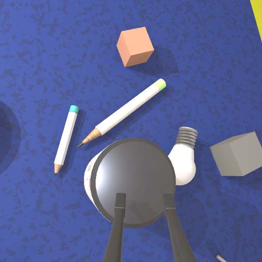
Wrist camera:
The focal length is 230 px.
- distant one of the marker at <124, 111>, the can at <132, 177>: the marker
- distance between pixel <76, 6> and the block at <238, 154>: 299 millimeters
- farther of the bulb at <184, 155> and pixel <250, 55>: pixel <250, 55>
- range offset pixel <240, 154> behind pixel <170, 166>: 95 millimeters
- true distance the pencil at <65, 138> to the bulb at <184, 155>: 145 millimeters
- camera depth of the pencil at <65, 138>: 278 millimeters
